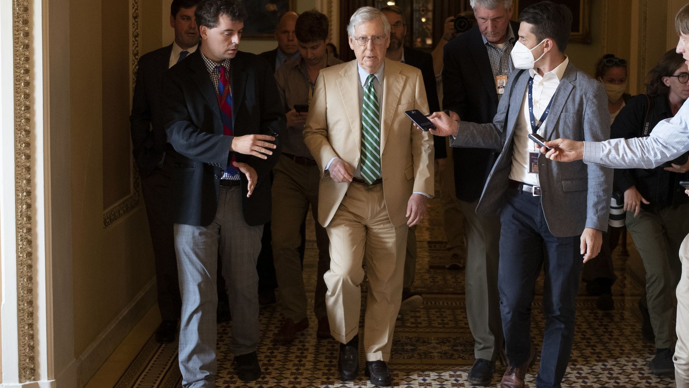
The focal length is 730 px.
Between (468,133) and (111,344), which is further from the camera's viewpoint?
(111,344)

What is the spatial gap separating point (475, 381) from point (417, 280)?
2088mm

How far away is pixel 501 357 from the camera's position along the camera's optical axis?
13.3 feet

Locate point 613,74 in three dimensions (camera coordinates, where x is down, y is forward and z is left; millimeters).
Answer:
(-824, 5023, -1856)

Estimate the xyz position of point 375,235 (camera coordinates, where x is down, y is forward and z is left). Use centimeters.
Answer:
(21, 370, -16)

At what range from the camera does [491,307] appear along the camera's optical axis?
387cm

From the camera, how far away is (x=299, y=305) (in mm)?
4367

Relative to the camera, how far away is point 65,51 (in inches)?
130

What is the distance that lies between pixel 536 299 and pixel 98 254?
3.05m

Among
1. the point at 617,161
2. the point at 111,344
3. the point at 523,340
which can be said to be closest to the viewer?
the point at 617,161

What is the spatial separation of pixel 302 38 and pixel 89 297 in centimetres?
184

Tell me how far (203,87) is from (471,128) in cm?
128

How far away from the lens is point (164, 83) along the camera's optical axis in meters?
3.49

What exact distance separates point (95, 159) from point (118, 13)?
97 centimetres

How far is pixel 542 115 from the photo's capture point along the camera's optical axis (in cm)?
321

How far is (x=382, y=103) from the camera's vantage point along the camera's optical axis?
3.59 m

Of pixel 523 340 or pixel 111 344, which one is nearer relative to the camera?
pixel 523 340

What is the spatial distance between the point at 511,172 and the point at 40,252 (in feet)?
7.11

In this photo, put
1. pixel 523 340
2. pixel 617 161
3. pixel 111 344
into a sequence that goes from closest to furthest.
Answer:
pixel 617 161 → pixel 523 340 → pixel 111 344

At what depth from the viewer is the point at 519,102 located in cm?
331

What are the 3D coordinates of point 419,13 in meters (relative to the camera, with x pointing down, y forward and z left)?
(-2.68, 10.80, -1.11)

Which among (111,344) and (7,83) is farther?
(111,344)

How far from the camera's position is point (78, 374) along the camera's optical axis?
3.61 metres
